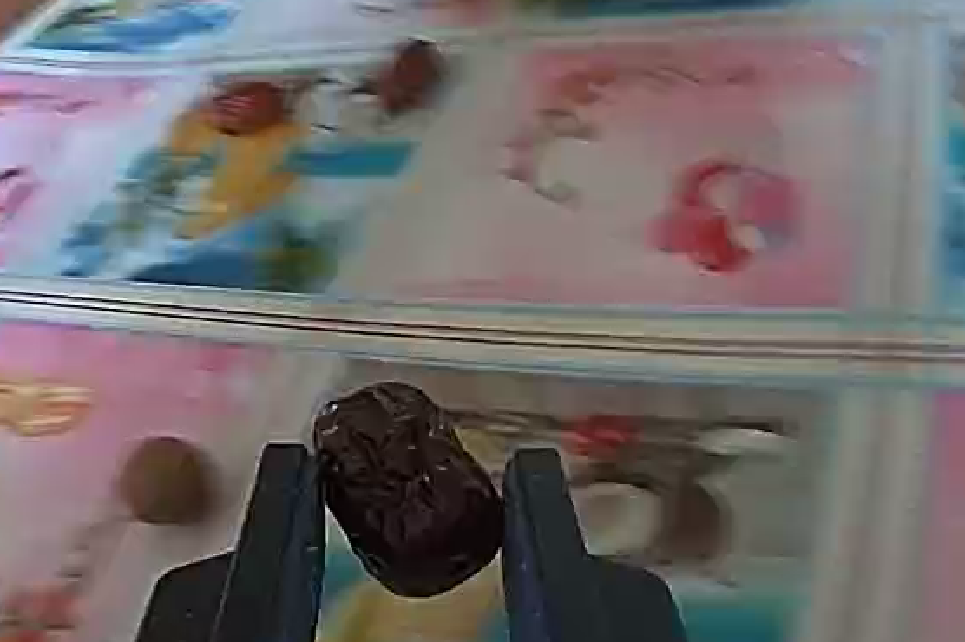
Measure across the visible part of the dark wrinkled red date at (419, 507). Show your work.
Physical size: about 2.5 cm
Edge pixels: (350, 393), (465, 583)
Size in the image = sqrt((465 - 350)^2 + (583 - 393)^2) = 222 px
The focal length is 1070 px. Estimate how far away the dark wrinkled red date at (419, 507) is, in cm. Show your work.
Depth = focal length * physical size / size in the image = 1070 * 2.5 / 222 = 12.0 cm
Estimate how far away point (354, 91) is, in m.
0.390
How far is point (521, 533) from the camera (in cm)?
10.2
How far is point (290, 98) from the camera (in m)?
0.399
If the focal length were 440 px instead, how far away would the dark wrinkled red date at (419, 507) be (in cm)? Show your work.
Depth = focal length * physical size / size in the image = 440 * 2.5 / 222 = 5.0 cm
